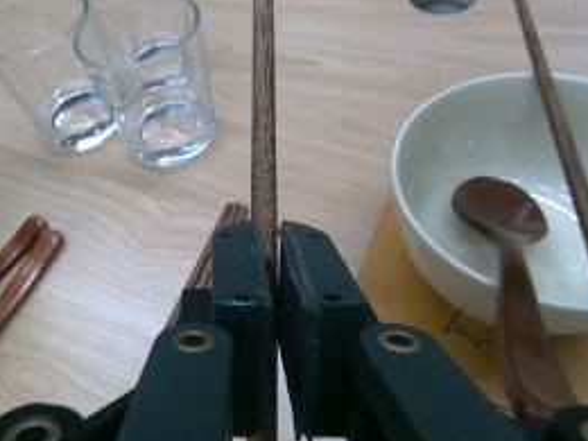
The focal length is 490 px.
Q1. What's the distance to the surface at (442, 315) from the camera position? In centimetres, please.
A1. 24.7

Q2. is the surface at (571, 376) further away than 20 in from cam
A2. Nope

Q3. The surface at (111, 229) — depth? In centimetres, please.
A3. 29.2

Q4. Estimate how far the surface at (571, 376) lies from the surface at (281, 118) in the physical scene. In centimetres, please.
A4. 21.7

